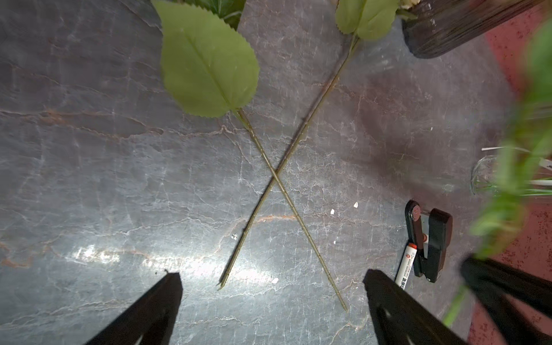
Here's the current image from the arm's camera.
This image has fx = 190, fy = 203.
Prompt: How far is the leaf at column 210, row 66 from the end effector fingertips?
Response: 13.9 centimeters

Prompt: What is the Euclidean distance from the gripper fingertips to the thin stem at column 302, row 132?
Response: 17.4 centimeters

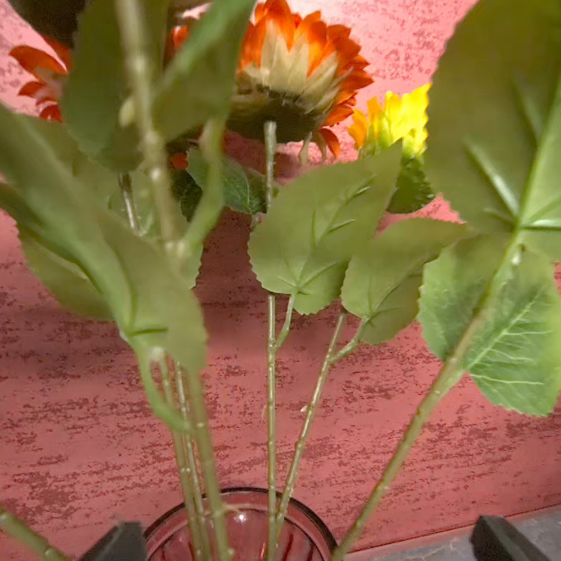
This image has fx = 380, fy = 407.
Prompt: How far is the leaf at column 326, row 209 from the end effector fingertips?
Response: 13.7 centimeters

